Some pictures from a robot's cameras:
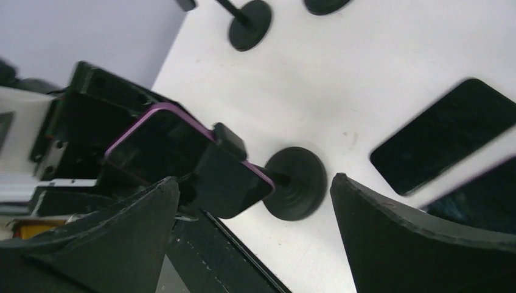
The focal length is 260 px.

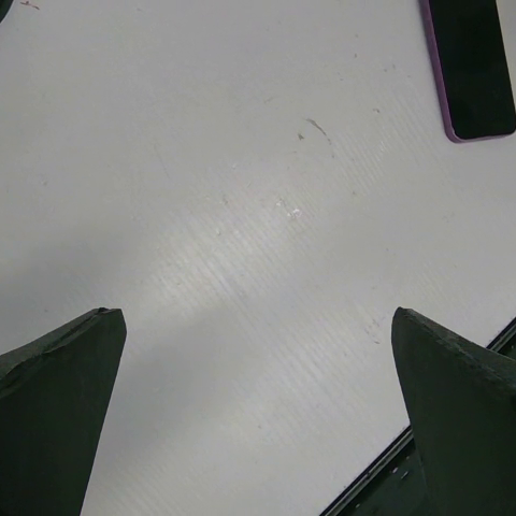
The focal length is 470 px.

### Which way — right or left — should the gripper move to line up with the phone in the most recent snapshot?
right

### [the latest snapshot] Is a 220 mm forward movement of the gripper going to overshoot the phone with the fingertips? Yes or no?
no

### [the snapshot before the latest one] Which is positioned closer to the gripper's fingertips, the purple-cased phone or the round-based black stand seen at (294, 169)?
the purple-cased phone

